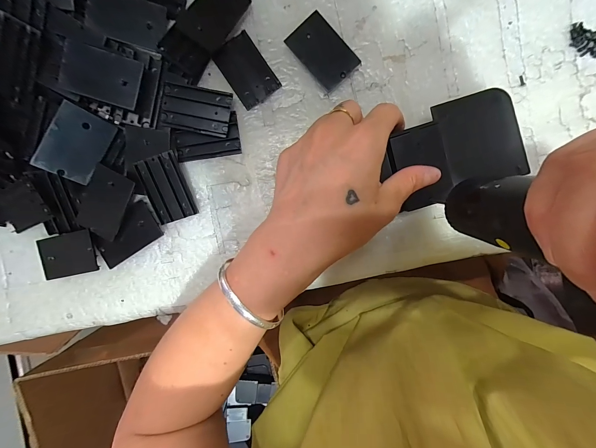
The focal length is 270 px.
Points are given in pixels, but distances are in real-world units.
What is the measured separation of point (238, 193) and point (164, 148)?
0.069 m

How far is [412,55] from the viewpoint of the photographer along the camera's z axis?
0.226 m

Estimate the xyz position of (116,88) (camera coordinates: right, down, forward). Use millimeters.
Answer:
(-136, -101, 203)

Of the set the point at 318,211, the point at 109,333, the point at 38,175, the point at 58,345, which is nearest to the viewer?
the point at 318,211

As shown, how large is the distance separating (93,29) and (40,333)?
26.6cm

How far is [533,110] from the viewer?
0.226m

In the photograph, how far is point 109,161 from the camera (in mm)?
222

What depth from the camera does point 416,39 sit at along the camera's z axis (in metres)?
0.224

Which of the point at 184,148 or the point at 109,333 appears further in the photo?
the point at 109,333

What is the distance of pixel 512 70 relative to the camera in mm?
224

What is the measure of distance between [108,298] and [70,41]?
0.206 meters

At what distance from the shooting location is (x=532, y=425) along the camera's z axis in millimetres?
137

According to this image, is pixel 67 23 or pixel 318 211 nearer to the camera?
pixel 318 211

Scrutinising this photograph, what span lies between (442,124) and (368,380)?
0.628ft

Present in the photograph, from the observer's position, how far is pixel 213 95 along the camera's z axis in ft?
0.729

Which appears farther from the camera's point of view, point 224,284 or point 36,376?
point 36,376

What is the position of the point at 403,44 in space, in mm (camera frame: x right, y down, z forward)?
(87, -148, 225)

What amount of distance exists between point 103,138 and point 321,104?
0.587 ft

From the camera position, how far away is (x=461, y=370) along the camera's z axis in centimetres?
16.6

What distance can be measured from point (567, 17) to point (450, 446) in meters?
0.322

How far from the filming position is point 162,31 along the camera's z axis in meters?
0.221

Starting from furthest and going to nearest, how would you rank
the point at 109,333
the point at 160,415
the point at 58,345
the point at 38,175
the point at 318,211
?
1. the point at 109,333
2. the point at 58,345
3. the point at 38,175
4. the point at 160,415
5. the point at 318,211

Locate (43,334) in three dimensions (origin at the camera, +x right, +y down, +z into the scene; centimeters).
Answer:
(-23.7, 10.2, 25.3)
